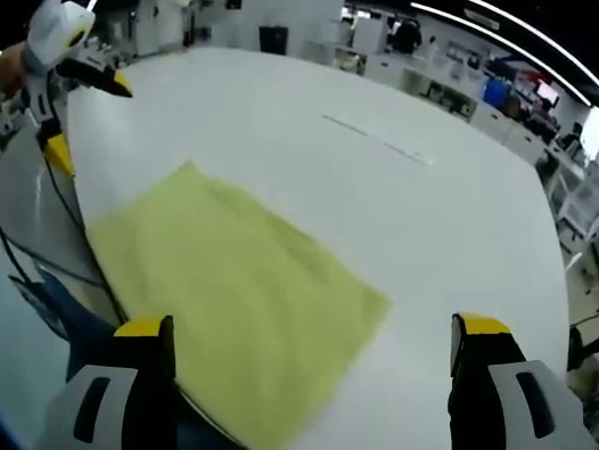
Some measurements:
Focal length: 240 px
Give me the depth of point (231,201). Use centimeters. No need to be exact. 32
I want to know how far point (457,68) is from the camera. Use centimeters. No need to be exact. 154
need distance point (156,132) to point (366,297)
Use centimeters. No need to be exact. 54
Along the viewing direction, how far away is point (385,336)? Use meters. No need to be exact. 0.22
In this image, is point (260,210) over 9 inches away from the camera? yes
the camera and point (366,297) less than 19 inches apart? yes
